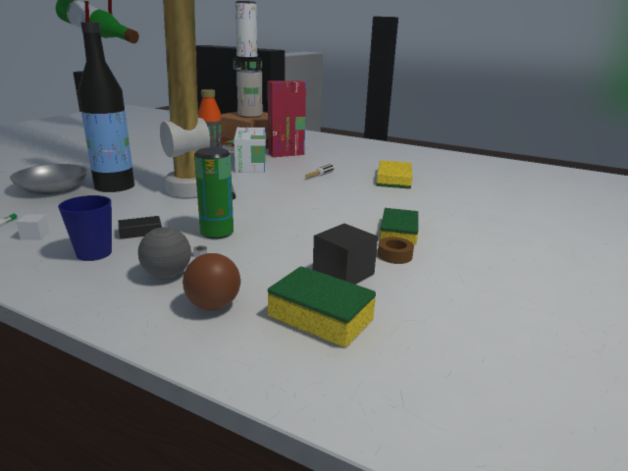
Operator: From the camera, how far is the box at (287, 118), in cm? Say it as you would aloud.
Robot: One hundred sixteen centimetres.
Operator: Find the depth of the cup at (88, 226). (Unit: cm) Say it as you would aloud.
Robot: Sixty-three centimetres.
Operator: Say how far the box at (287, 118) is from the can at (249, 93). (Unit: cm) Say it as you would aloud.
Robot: Seventeen centimetres.
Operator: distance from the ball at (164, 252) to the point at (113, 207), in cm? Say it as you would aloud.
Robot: Thirty-two centimetres.
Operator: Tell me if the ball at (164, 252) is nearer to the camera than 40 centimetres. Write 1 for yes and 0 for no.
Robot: 0
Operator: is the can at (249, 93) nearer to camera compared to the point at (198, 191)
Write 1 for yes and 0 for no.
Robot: 0
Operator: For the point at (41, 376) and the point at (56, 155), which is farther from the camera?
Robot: The point at (41, 376).
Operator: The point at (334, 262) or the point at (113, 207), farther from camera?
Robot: The point at (113, 207).
